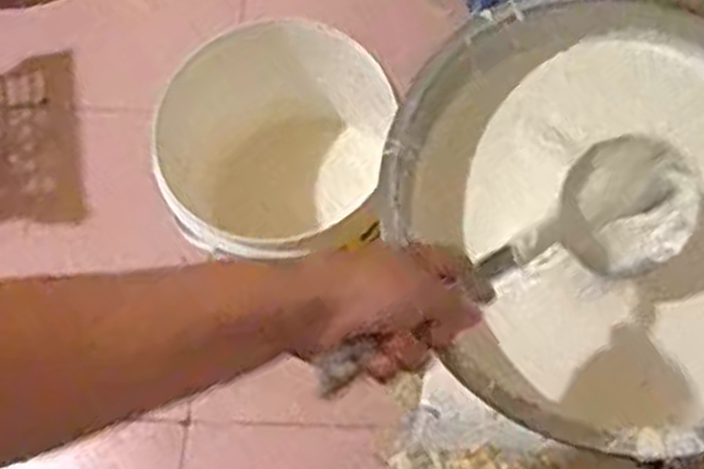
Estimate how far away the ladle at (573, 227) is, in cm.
61.8
